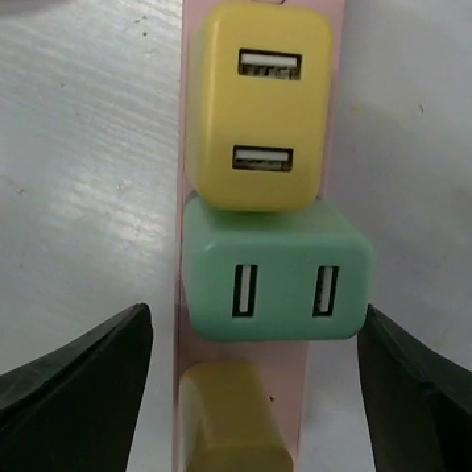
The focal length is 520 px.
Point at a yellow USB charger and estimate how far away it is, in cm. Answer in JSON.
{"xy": [263, 103], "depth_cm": 9.8}
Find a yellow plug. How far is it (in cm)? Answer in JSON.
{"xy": [234, 460], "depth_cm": 12.7}
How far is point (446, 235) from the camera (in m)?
0.185
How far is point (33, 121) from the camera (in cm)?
17.2
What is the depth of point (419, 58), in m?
0.168
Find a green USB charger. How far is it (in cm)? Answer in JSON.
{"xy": [280, 286], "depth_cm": 10.9}
